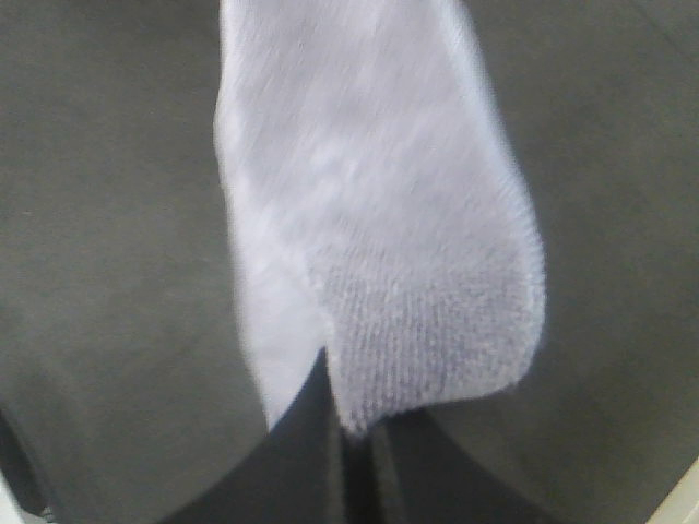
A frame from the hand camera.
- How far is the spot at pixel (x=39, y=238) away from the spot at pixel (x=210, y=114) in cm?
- About 15 cm.
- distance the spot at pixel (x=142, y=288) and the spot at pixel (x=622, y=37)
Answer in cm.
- About 43 cm.
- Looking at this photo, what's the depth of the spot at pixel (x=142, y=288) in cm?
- About 39 cm.
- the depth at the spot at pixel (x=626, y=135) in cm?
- About 44 cm.
